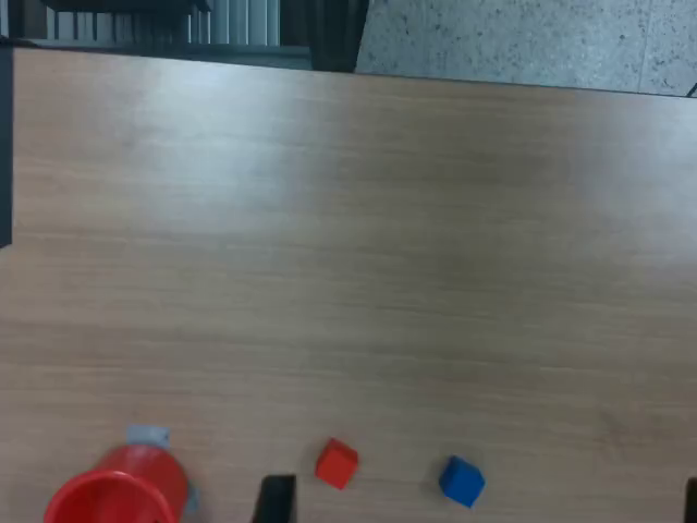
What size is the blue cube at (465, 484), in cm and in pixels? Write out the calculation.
Actual size ≈ 3.3 cm
Opposite edges: (443, 471), (480, 492)
Size in pixels = √((480 − 443)² + (492 − 471)²) = 43 px
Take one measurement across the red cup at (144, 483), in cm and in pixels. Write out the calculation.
Actual size ≈ 9.7 cm
Opposite edges: (65, 483), (187, 483)
Size in pixels = 187 − 65 = 122 px
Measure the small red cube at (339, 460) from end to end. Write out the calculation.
Actual size ≈ 3.3 cm
Opposite edges: (326, 482), (348, 446)
Size in pixels = √((348 − 326)² + (482 − 446)²) = 42 px
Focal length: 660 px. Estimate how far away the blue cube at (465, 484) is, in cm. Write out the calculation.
Distance from the camera = focal length × actual size / size in pixels = 660 × 3.3 / 43 = 50.7 cm
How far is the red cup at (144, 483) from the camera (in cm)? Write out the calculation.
Distance from the camera = focal length × actual size / size in pixels = 660 × 9.7 / 122 = 52.5 cm
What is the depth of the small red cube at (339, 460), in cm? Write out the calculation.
Distance from the camera = focal length × actual size / size in pixels = 660 × 3.3 / 42 = 51.9 cm
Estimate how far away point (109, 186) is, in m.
0.522
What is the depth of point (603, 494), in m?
0.560
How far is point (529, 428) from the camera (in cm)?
55.2
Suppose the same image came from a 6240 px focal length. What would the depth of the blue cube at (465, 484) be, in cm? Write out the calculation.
Distance from the camera = focal length × actual size / size in pixels = 6240 × 3.3 / 43 = 478.9 cm
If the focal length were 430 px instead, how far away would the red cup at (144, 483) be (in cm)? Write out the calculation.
Distance from the camera = focal length × actual size / size in pixels = 430 × 9.7 / 122 = 34.2 cm
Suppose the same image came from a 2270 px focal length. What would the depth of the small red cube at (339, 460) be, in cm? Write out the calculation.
Distance from the camera = focal length × actual size / size in pixels = 2270 × 3.3 / 42 = 178.4 cm
